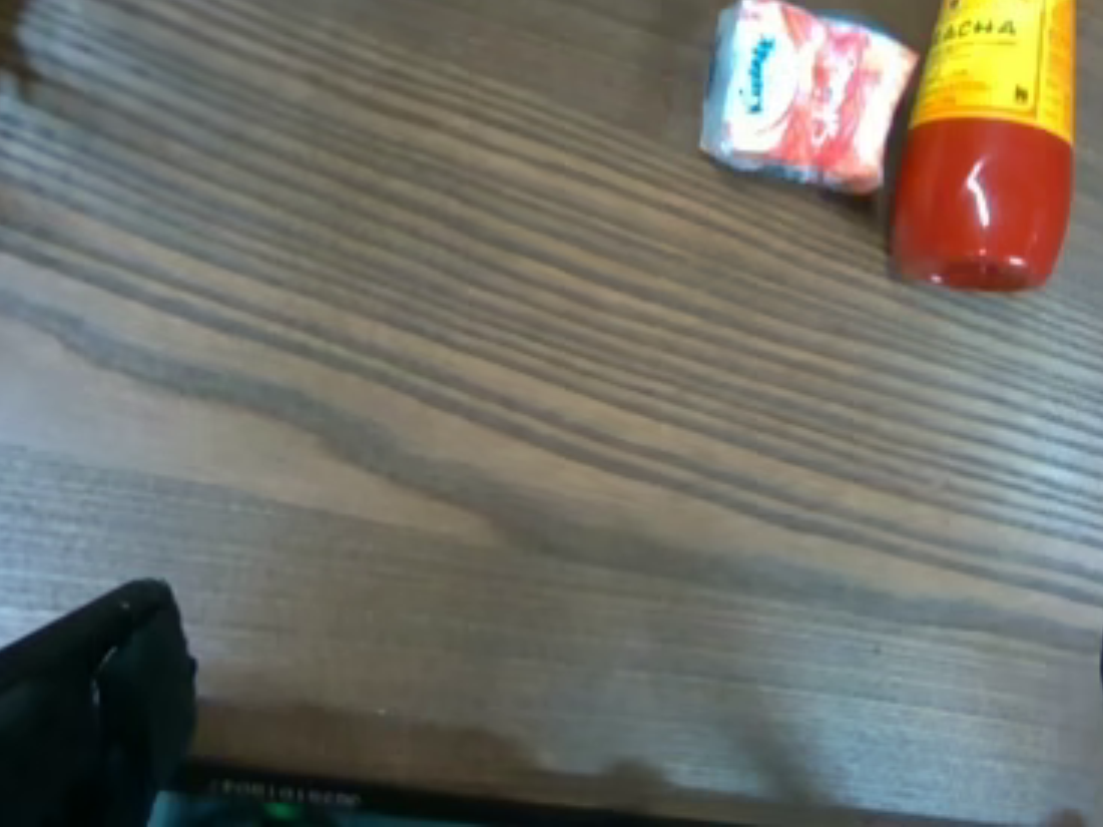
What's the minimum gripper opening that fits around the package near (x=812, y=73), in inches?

2.6in or so.

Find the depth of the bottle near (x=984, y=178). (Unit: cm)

I'd estimate 33.4cm.

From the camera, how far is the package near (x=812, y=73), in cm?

Maybe 33.5cm.

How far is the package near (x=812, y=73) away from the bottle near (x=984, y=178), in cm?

Roughly 6.9cm in a straight line.

